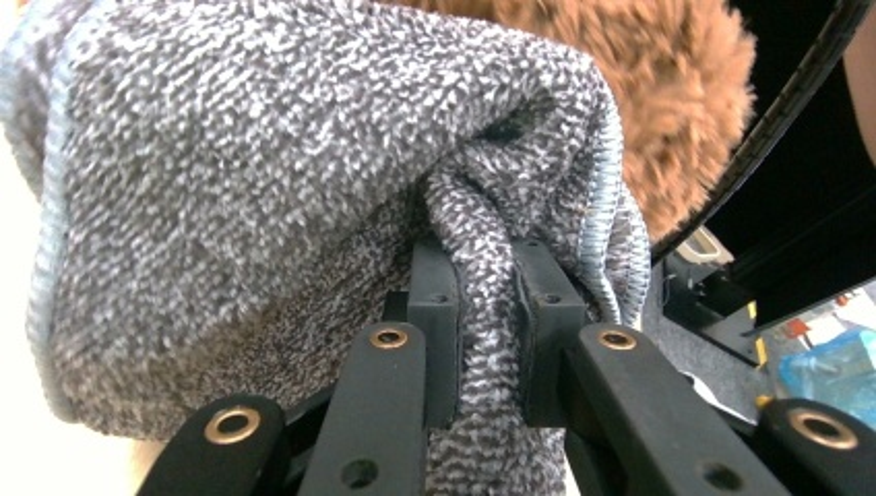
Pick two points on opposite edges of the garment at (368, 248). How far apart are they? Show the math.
Actual size: about 13.0 cm
Edges: (38, 248), (647, 248)
Apparent size = 647 - 38 = 609 px
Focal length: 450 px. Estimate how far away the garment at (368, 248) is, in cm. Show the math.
Depth = focal length * actual size / apparent size = 450 * 13.0 / 609 = 9.6 cm
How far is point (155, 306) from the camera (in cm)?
9.3
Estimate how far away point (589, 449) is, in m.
0.07
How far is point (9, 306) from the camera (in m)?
0.15
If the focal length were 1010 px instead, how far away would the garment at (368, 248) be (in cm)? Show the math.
Depth = focal length * actual size / apparent size = 1010 * 13.0 / 609 = 21.6 cm
